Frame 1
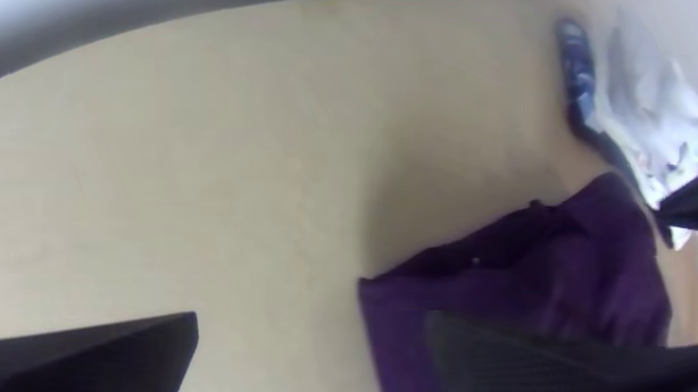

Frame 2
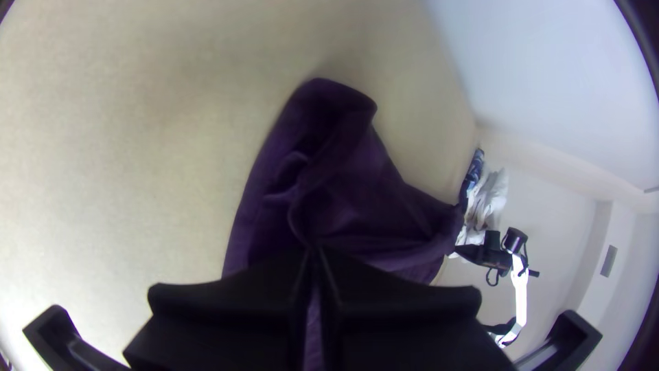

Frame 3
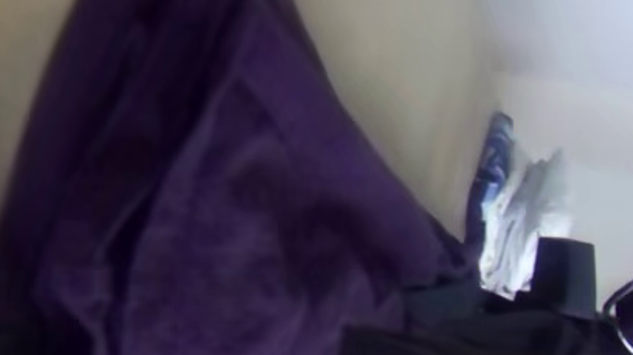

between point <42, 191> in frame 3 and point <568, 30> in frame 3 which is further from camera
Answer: Point <568, 30> in frame 3
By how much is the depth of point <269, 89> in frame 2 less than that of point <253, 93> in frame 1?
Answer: 5.8 inches
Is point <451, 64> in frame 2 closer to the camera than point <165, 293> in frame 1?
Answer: No
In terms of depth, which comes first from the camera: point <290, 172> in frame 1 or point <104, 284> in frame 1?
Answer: Point <104, 284> in frame 1
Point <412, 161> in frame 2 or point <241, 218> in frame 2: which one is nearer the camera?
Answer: Point <241, 218> in frame 2
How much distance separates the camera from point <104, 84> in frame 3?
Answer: 4.6 inches
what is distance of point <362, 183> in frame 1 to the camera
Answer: 10.9 inches
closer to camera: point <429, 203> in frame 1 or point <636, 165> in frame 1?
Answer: Point <429, 203> in frame 1
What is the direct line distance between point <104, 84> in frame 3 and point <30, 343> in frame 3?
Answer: 2.4 inches
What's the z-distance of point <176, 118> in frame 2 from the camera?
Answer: 3.6 inches
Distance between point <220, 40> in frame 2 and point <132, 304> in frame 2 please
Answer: 5.9 inches
